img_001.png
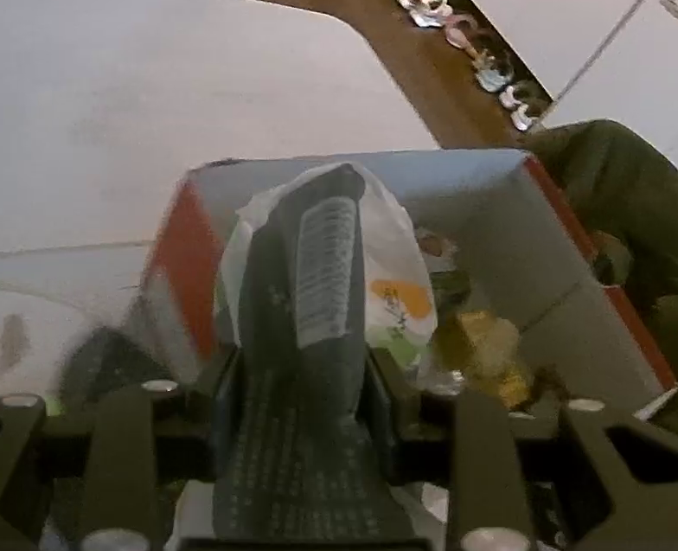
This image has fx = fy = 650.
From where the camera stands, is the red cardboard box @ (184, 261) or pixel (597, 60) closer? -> The red cardboard box @ (184, 261)
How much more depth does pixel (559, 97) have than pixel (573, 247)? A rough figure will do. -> Around 1.66 meters
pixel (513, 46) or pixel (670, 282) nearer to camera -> Pixel (670, 282)
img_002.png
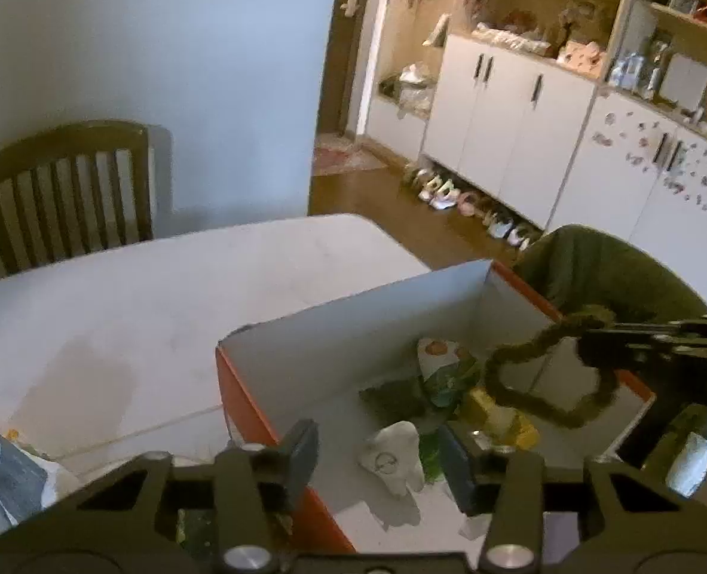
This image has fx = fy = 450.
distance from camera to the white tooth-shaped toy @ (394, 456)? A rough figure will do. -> Around 0.32 meters
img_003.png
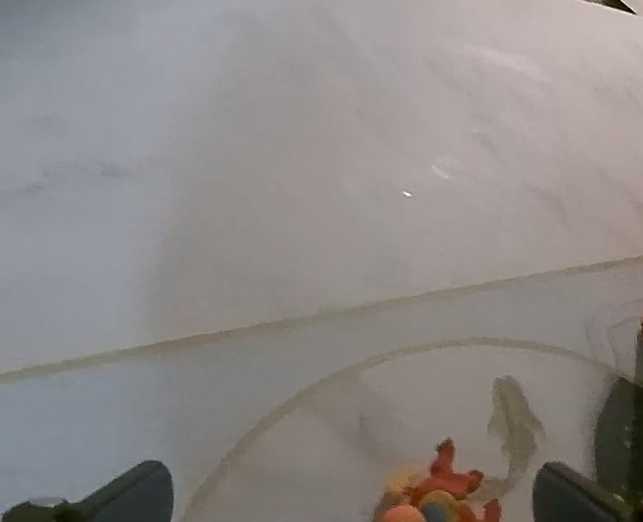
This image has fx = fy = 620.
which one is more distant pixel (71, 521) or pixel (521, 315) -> Pixel (521, 315)
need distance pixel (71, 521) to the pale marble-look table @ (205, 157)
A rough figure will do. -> Around 0.19 meters
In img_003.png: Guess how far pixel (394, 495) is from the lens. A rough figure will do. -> Around 0.18 meters
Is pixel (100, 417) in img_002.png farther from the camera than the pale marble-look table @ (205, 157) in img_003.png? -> Yes
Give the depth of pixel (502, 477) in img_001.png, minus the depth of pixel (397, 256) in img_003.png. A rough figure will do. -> -0.17 meters
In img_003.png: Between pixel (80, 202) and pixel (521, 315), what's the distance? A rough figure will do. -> Around 0.18 meters
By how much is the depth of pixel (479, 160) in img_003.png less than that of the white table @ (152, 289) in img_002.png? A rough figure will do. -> 0.19 meters
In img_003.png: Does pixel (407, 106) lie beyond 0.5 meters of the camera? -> No
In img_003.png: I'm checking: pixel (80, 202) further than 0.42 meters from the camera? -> No
